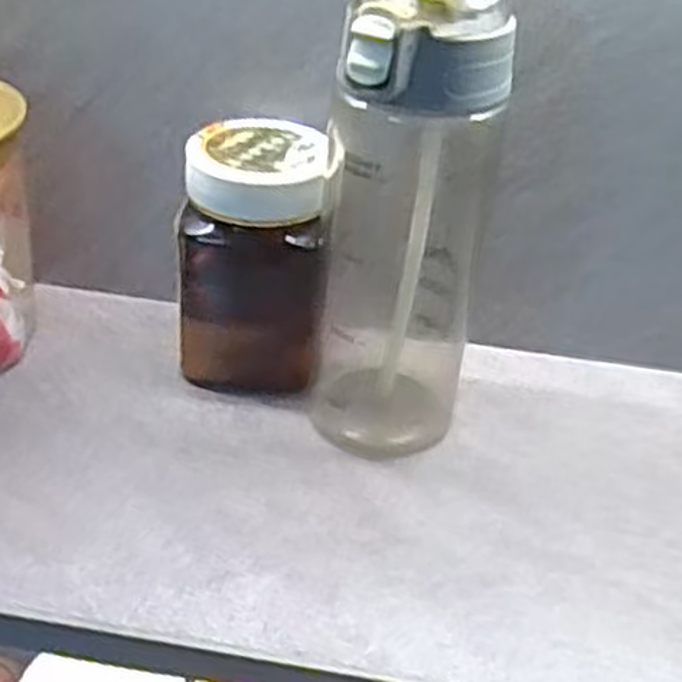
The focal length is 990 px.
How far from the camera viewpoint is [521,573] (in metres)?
0.40

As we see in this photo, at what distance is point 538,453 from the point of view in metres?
0.46

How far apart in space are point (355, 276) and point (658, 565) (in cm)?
17.2

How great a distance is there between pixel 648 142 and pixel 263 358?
20.4 cm

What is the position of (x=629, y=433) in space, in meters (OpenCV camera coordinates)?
(0.136, 0.044, 0.476)

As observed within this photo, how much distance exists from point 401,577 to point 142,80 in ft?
0.87

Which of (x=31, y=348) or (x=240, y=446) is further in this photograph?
(x=31, y=348)

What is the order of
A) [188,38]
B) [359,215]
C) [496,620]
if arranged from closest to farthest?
1. [496,620]
2. [359,215]
3. [188,38]

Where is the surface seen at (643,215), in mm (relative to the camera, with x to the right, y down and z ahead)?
(145, -60, 483)

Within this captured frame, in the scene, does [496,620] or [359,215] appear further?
[359,215]

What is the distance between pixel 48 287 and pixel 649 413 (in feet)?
1.04

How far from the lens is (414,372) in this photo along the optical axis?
1.506 ft

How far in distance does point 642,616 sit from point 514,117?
22.5 centimetres

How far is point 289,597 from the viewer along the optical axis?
0.38 metres

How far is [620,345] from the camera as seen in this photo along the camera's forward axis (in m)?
0.52

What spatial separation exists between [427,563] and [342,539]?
0.116 feet

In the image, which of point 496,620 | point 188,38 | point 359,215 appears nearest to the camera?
point 496,620

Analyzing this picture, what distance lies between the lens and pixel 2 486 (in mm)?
411

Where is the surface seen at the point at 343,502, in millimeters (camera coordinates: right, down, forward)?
(1, 69, 420)

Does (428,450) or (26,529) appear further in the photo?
(428,450)

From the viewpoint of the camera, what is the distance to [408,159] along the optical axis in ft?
1.36

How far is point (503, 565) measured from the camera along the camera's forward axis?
399 mm

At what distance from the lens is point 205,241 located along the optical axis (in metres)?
0.45
